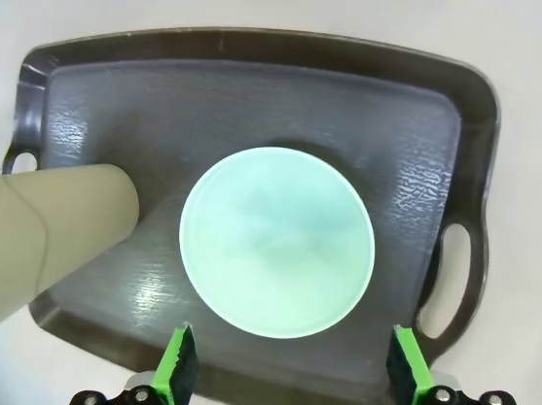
Input: Give me the width of the mint green bowl, please. Measure in inches.
Output: 4.4
